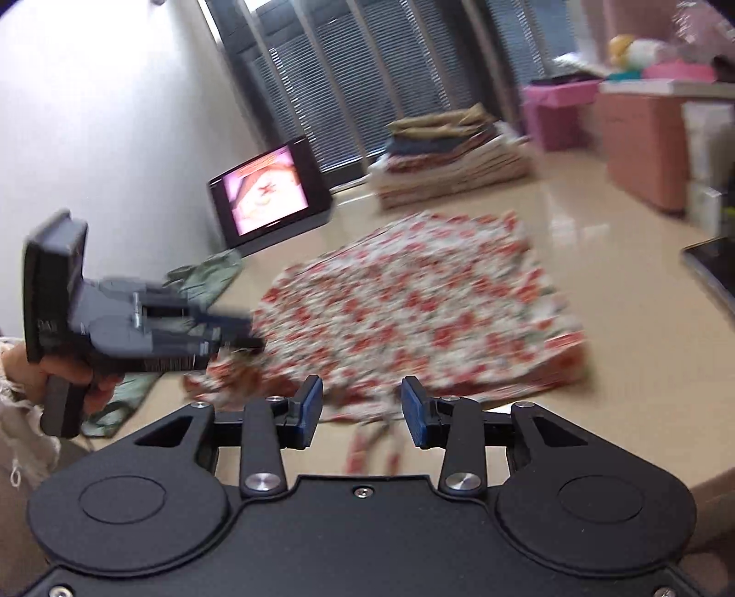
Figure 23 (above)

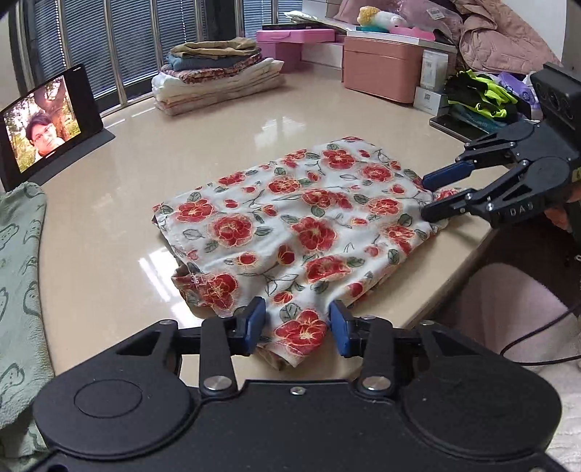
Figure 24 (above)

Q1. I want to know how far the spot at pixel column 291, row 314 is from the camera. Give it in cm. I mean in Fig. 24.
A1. ~15.0 cm

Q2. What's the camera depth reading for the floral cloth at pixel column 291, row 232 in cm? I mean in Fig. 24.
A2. ~19.7 cm

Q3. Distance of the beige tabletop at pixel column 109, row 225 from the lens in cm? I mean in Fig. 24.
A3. ~23.7 cm

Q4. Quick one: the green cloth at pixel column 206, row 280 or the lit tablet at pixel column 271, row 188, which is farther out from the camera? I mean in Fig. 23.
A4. the lit tablet

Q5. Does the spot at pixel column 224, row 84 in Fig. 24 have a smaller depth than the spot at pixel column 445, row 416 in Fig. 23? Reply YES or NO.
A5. NO

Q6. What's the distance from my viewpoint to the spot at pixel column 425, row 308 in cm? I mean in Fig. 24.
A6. ~17.5 cm

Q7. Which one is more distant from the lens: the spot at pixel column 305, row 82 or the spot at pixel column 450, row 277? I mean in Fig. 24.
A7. the spot at pixel column 305, row 82

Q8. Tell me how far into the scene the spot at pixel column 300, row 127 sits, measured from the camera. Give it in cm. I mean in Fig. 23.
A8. ~89.3 cm

